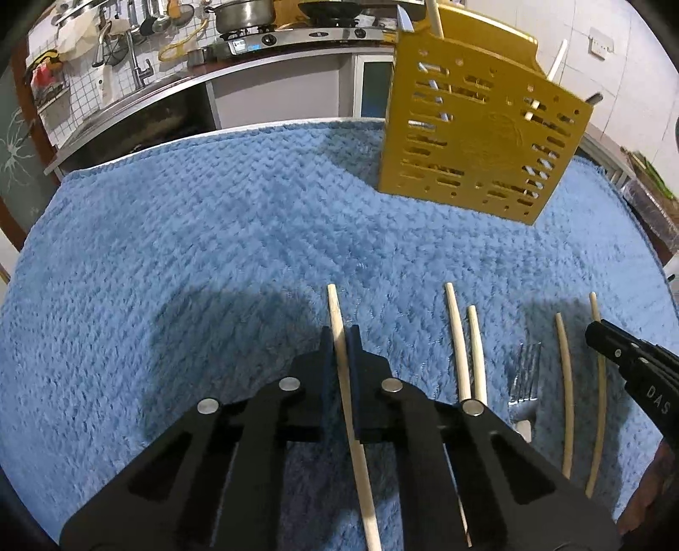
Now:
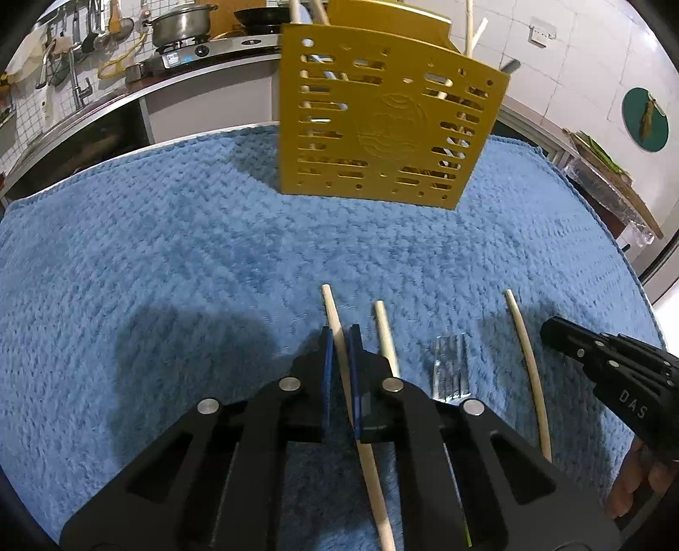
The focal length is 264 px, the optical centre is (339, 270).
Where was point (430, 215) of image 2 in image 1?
[512, 229]
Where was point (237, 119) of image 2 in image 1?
[306, 110]
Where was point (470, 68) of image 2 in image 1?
[562, 97]
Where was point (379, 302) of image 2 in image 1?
[472, 306]
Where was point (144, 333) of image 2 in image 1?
[240, 316]
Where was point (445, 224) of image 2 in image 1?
[525, 239]
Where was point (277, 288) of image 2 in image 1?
[383, 284]
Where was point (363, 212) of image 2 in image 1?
[456, 220]
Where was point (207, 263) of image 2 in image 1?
[310, 253]
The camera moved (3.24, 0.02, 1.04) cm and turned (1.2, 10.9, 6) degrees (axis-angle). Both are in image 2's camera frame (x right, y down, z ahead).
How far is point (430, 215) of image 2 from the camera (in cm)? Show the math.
Same point in image 1: (512, 229)
Lens distortion: too large to triangulate
Estimated depth: about 20.5 cm
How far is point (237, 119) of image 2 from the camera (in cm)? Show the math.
Same point in image 1: (306, 110)
Lens distortion: too large to triangulate
Estimated depth: about 90.8 cm
